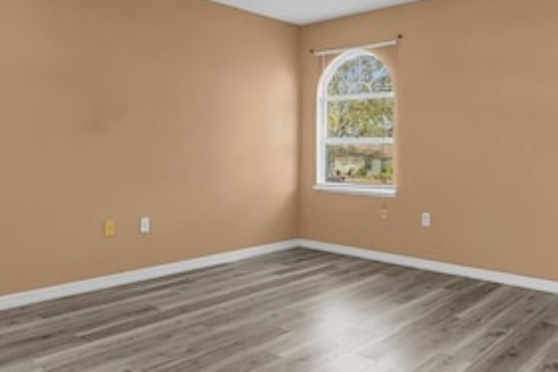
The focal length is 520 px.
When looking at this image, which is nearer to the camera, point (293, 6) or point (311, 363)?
point (311, 363)

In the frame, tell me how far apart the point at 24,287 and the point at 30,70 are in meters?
1.55

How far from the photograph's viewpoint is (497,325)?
3.43 m

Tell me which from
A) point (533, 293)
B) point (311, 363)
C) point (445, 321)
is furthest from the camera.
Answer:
point (533, 293)

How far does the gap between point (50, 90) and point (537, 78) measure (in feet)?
12.4

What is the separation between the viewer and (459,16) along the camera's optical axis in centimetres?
464

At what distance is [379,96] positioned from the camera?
17.4 ft

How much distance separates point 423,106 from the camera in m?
4.91

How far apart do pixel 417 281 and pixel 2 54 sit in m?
3.66

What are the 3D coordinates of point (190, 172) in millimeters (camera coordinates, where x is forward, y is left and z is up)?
(4709, 836, 133)

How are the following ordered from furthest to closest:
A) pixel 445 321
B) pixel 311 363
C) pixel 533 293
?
pixel 533 293, pixel 445 321, pixel 311 363

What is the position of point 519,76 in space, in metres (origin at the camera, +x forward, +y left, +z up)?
(4.35, -1.95, 0.91)

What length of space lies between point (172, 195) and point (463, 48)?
2.88 meters

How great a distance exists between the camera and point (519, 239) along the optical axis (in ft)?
14.4

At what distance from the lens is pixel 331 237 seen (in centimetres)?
566

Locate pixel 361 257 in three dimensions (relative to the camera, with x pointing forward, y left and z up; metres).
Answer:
(5.36, -0.82, -0.73)

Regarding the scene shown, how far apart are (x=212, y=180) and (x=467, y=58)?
2542mm

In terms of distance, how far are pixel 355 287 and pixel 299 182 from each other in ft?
6.33

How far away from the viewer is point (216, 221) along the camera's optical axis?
16.3 ft

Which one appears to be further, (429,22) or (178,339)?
(429,22)

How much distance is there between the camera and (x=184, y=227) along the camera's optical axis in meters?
4.69

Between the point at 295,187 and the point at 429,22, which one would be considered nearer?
the point at 429,22

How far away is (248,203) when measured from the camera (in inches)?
209
